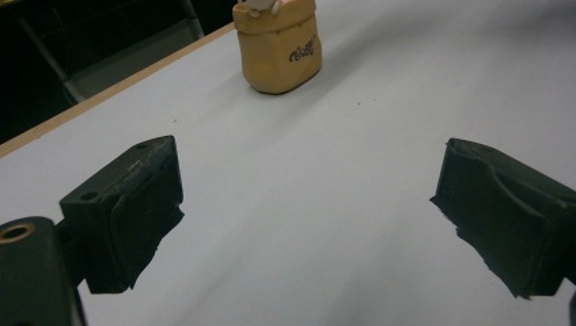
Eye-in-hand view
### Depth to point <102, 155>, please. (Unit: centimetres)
27.4 centimetres

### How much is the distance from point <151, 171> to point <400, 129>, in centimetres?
18.2 centimetres

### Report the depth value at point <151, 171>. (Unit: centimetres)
8.3 centimetres

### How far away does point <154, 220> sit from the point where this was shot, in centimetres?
8.4 centimetres

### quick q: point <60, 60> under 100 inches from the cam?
yes

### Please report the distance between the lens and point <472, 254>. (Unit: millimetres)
140 millimetres

